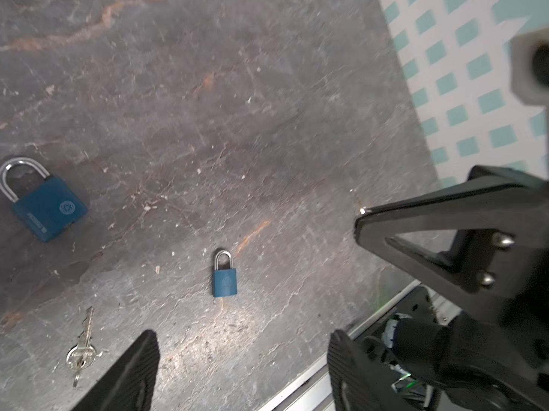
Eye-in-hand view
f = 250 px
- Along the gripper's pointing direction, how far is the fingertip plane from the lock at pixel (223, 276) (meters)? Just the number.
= 0.133
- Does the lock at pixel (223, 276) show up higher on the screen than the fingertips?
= Yes.
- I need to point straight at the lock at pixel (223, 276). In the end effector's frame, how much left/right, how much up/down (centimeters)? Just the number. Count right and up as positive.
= (-1.6, -8.7)
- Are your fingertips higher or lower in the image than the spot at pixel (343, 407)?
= Higher.
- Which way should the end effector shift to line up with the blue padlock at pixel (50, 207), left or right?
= left
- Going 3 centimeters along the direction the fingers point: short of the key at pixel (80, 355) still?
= Yes.
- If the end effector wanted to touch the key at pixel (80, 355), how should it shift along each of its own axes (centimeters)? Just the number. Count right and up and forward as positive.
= (-12.6, -10.3, 6.7)
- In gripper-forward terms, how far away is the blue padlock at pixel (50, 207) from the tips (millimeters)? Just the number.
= 113
